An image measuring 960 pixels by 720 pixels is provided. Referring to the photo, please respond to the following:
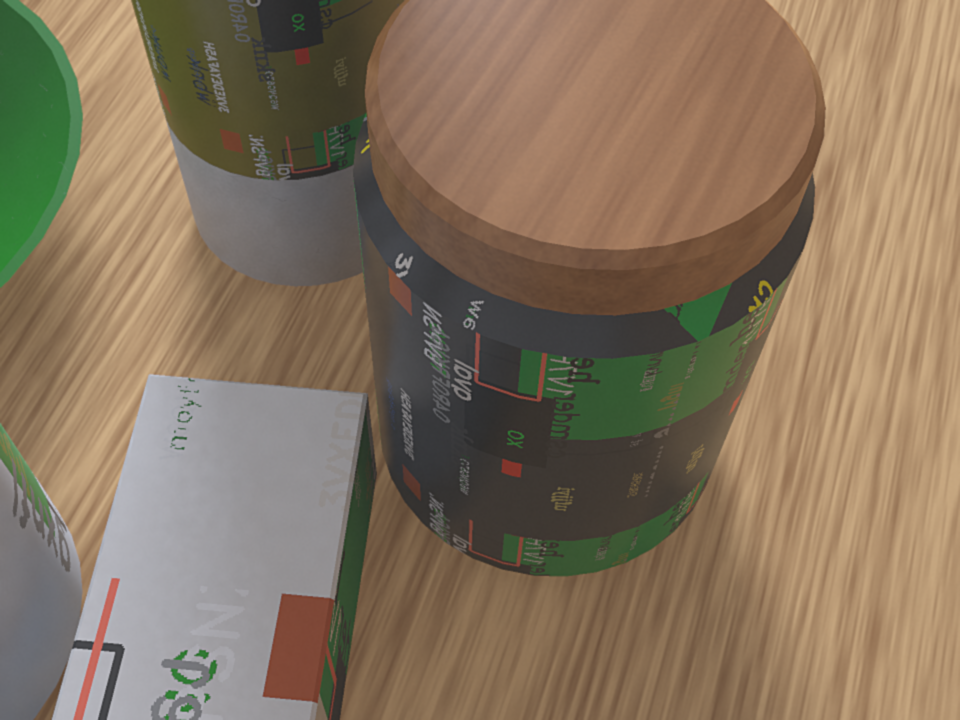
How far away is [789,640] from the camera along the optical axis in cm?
24.9

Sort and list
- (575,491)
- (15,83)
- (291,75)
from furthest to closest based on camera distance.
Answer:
1. (15,83)
2. (291,75)
3. (575,491)

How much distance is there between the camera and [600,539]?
0.235m

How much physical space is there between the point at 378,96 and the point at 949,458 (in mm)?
169

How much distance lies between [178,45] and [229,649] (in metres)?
0.118

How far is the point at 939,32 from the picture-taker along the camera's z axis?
0.350 metres

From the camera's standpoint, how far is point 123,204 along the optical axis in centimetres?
30.8

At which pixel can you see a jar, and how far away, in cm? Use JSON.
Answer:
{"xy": [575, 258], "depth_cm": 16.3}

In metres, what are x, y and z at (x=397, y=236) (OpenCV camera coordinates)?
(-0.013, -0.019, 0.184)

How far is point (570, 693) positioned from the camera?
0.242 meters

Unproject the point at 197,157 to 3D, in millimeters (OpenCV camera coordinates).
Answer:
(-63, -45, 265)

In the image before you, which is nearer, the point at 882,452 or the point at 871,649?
the point at 871,649

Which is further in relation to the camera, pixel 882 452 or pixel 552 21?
pixel 882 452

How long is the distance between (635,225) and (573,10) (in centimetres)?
4.4

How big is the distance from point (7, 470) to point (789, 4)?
10.34 inches

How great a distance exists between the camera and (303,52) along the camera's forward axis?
9.12 inches

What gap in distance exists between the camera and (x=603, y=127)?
175 mm

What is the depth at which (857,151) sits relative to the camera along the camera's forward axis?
324mm
